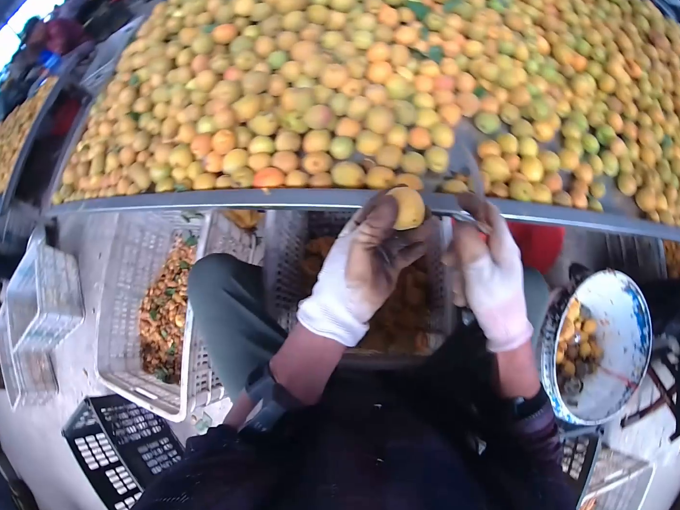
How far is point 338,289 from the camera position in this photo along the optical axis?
0.855 ft

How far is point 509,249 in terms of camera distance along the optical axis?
0.23 meters

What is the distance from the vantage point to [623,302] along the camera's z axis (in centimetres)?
42.6

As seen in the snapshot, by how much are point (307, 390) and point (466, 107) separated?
492 millimetres

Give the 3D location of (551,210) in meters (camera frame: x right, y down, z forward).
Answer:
(0.317, -0.066, 0.358)

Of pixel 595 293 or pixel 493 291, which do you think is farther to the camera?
pixel 595 293

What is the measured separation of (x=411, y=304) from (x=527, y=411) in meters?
0.44

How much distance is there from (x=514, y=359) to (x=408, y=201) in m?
0.18

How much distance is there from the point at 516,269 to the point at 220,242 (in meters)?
0.65

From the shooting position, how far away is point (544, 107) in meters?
0.39

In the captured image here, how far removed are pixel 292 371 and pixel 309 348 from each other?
2.9 cm

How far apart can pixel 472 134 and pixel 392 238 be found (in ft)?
1.08

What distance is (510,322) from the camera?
225mm

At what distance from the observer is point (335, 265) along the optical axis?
0.27 metres

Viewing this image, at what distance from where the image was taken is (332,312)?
0.26 meters

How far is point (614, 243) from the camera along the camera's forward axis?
668mm

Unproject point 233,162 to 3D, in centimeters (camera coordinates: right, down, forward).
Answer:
(-17.6, -15.0, 44.7)

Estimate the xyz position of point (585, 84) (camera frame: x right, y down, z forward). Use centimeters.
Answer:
(50.1, -35.2, 37.0)

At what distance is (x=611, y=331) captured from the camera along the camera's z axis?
0.48 m
